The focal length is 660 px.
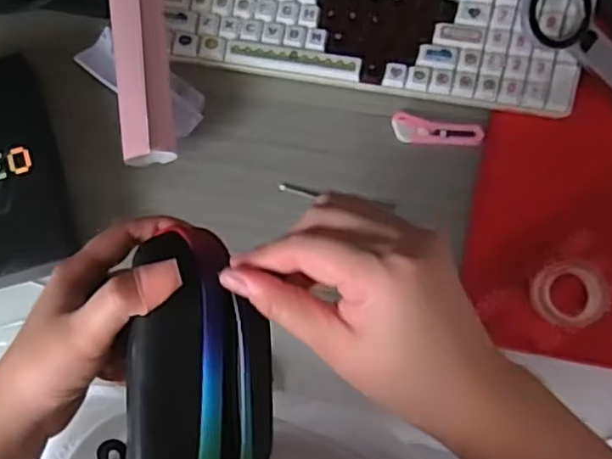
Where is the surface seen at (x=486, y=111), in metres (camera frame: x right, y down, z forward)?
(0.146, -0.097, 0.612)

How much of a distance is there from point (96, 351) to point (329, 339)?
11.2 centimetres

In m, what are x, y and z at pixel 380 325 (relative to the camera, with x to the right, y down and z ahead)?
(0.029, 0.040, 0.279)

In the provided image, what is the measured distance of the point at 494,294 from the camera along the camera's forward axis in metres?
0.600

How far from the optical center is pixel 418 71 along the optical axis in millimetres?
595

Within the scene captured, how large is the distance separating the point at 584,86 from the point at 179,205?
346mm

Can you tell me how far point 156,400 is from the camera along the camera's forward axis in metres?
0.300

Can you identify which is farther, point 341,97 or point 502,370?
point 341,97

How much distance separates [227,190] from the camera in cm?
58.4

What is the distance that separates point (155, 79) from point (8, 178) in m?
0.147

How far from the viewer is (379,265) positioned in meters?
0.272

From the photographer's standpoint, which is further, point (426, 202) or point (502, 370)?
point (426, 202)

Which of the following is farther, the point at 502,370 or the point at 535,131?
the point at 535,131

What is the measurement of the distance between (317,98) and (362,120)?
43mm

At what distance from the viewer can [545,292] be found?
589 mm

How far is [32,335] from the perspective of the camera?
12.34 inches

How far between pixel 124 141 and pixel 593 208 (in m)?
0.397

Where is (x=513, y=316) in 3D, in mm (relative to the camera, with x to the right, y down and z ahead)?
(169, 77, 598)

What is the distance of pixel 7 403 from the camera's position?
0.988 feet

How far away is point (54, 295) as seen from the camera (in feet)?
1.070

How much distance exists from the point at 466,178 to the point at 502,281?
9.3 cm
